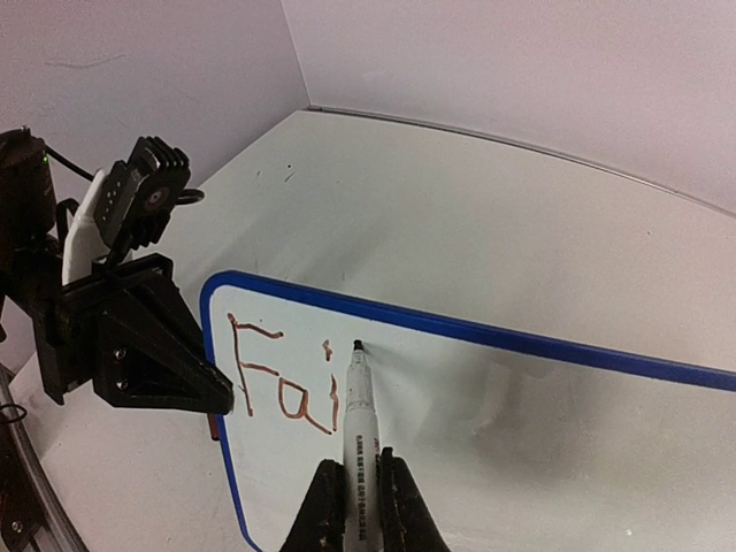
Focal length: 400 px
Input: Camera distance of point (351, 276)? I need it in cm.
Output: 42.2 cm
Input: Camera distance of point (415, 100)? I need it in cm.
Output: 62.3 cm
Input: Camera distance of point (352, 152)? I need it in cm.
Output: 58.8 cm
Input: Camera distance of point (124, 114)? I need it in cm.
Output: 48.1 cm
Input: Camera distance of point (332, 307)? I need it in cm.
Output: 14.8 cm
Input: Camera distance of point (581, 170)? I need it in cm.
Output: 46.4 cm
